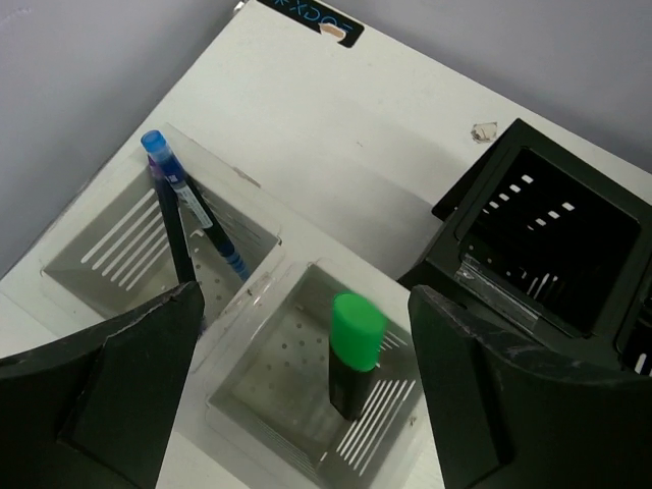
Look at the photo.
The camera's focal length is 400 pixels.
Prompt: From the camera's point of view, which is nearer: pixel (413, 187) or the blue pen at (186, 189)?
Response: the blue pen at (186, 189)

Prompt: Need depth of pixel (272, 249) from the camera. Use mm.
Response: about 186 millimetres

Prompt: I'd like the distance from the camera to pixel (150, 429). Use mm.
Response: about 107 millimetres

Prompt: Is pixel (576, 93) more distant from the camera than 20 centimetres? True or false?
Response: true

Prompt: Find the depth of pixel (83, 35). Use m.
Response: about 0.284 metres

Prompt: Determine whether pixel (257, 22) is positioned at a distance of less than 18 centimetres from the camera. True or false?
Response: false

